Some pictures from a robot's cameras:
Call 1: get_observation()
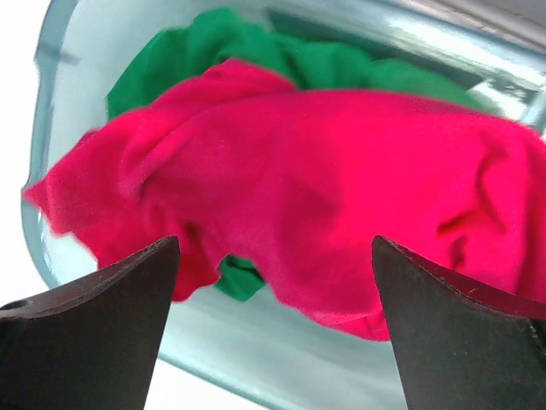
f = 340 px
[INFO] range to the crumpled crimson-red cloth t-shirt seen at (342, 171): 0.171 meters
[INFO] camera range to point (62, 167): 0.221 meters
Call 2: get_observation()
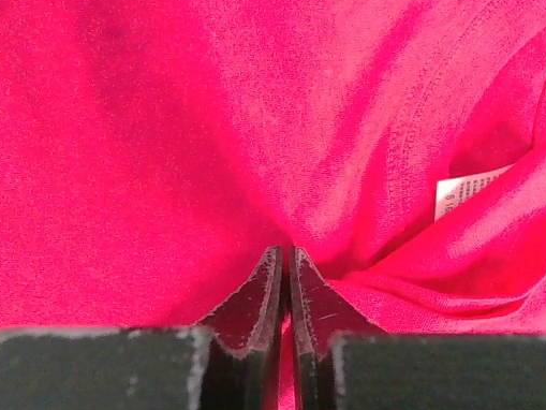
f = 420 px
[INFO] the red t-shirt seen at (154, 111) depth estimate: 0.136 meters
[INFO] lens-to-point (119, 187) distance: 0.142 meters
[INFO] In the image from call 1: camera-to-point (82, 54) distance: 0.296 meters
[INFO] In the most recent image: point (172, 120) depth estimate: 0.137 meters
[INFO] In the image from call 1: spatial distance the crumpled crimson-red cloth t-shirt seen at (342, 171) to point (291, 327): 0.193 meters
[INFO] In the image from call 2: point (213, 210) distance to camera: 0.147 meters
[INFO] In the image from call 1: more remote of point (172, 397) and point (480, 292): Point (172, 397)
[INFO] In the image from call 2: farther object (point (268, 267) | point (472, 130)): Point (472, 130)
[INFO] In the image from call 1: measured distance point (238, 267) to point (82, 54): 0.232 meters
